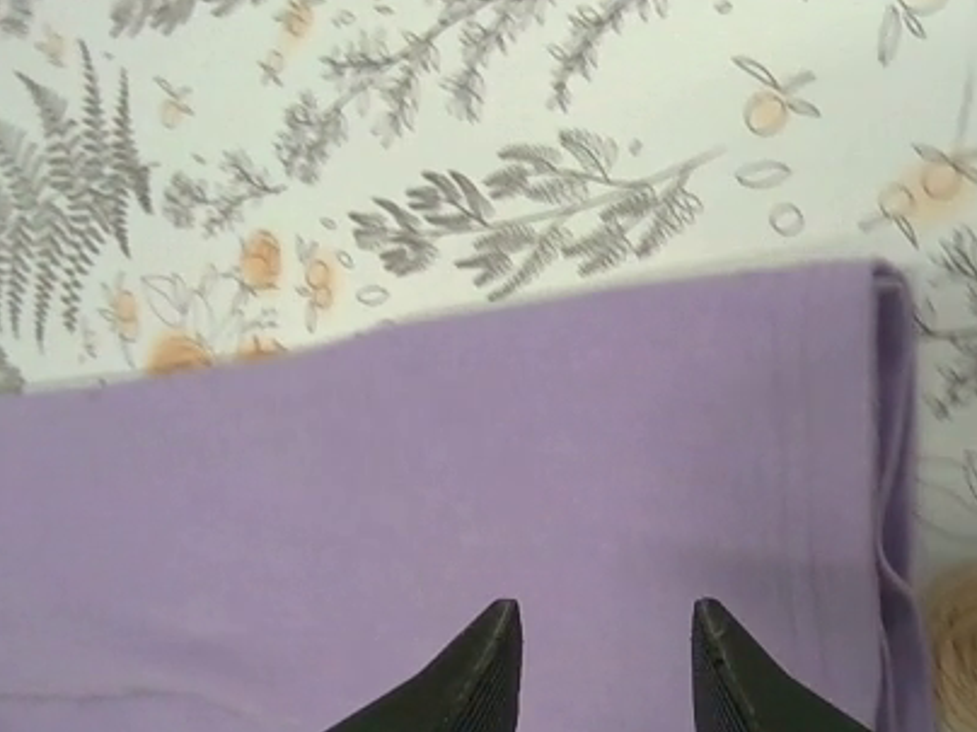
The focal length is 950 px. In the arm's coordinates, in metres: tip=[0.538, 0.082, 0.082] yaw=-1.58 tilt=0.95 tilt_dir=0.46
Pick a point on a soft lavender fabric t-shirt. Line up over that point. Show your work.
Soft lavender fabric t-shirt: at (153, 581)
Going straight down, the gripper lands at: (770, 571)
Error right in the image ≈ -0.224 m
Error up in the image ≈ -0.020 m
Image right, in the arm's axes = (cos(yaw), sin(yaw)) = (cos(-1.58), sin(-1.58)) = (-0.009, -1.000)
Image up, in the arm's axes = (-sin(yaw), cos(yaw)) = (1.000, -0.009)
Move = error right · image right + error up · image up = -0.224 · (-0.009, -1.000) + (-0.020) · (1.000, -0.009) = (-0.018, 0.224) m
New position = tip + move = (0.538, 0.082) + (-0.018, 0.224) = (0.520, 0.306) m
Length of the move = √((-0.018)² + 0.224²) = 0.225 m
Lined up before the move (within 0.02 m)? 0.225 ≥ 0.02, so no
